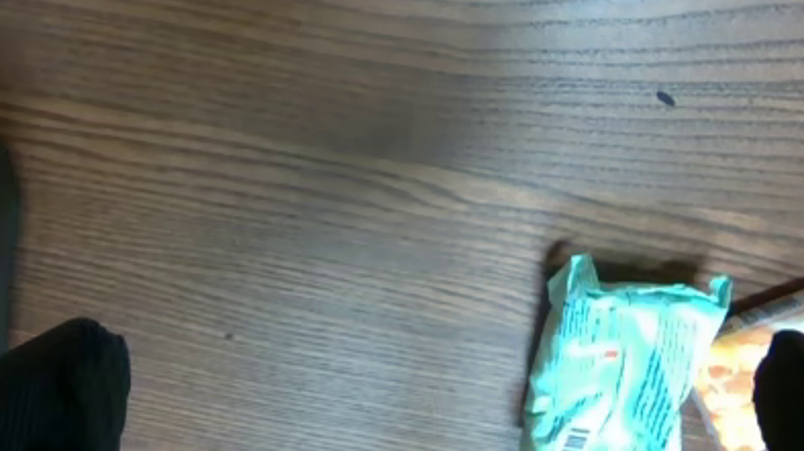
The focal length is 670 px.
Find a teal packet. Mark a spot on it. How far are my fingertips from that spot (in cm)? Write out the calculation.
Where the fingertips would meet: at (428, 361), depth ~ 9.5 cm
Teal packet: at (629, 331), depth ~ 26.8 cm
Forward = object depth - fingertip depth = 26.8 - 9.5 = 17.3 cm
Right of the fingertips ~ 8.0 cm
Down from the fingertips ~ 4.9 cm
Straight-line distance = sqrt(forward**2 + right**2 + down**2) = sqrt(17.3**2 + 8.0**2 + 4.9**2) = 19.7 cm
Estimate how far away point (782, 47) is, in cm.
26.8
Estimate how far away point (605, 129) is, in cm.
27.7
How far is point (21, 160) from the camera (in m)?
0.283
